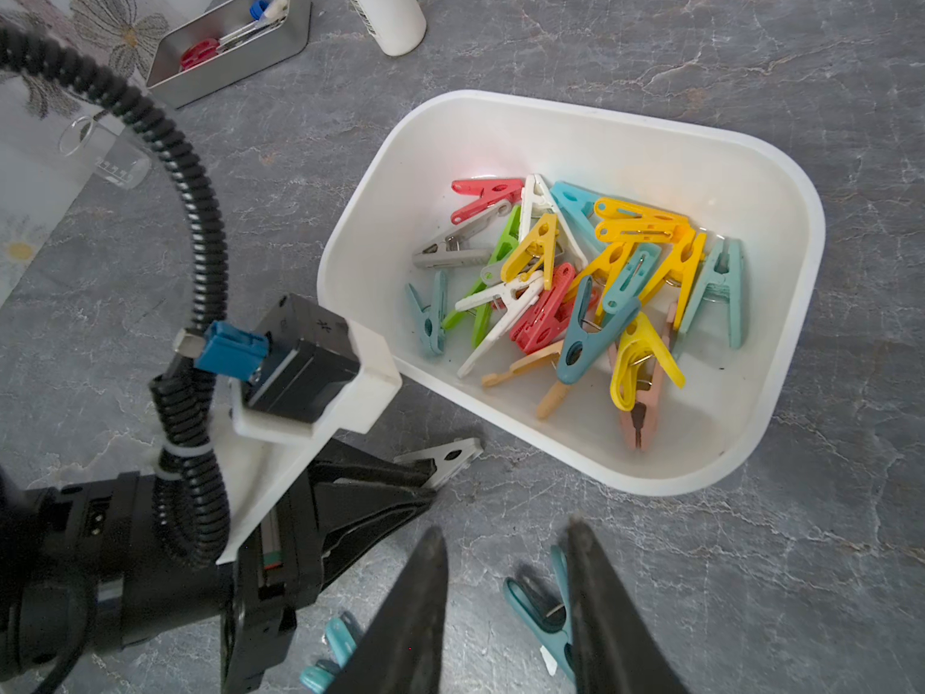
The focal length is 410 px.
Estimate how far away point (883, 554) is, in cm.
18.1
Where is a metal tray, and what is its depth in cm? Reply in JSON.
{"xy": [278, 43], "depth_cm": 44.4}
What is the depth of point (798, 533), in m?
0.19
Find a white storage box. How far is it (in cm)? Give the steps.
Location: (709, 174)
Opposite edges: (376, 155), (788, 366)
Span in the image = sqrt((788 - 376)**2 + (366 - 155)**2) = 463 px
Actual span ~ 24.5 cm
Depth = focal length * actual span / span in the image = 410 * 24.5 / 463 = 21.7 cm
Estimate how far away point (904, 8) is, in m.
0.26
